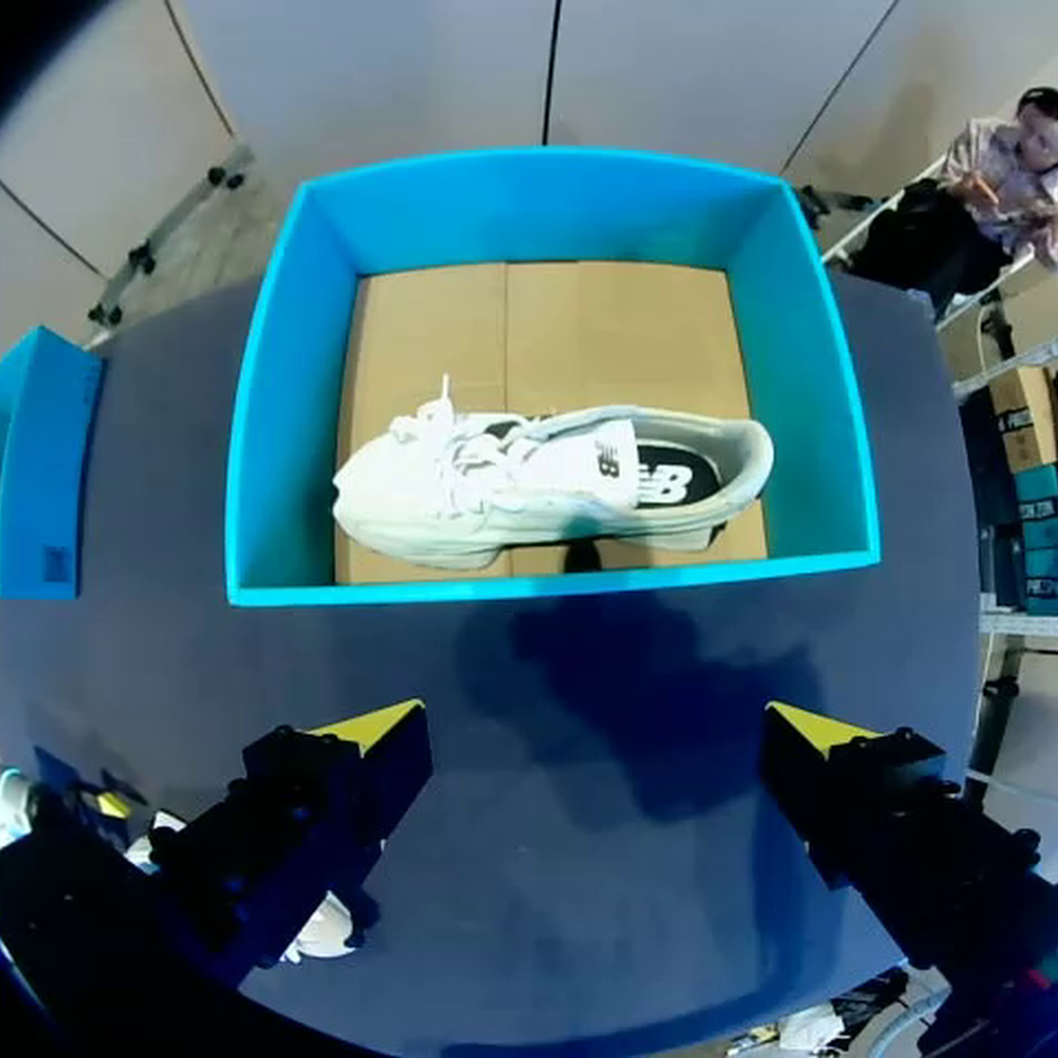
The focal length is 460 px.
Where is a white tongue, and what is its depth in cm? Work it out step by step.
Location: (594, 461)
Endpoints: (525, 463), (638, 463)
Size in pixels = 638 - 525 = 113 px
Physical size: about 6.3 cm
Depth = focal length * physical size / size in pixels = 460 * 6.3 / 113 = 25.6 cm
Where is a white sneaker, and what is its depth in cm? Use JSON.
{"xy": [446, 490], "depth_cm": 26.1}
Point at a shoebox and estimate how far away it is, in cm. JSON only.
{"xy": [569, 225], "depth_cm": 32.2}
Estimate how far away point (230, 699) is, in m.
0.305
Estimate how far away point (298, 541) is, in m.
0.271
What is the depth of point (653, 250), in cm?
36.3
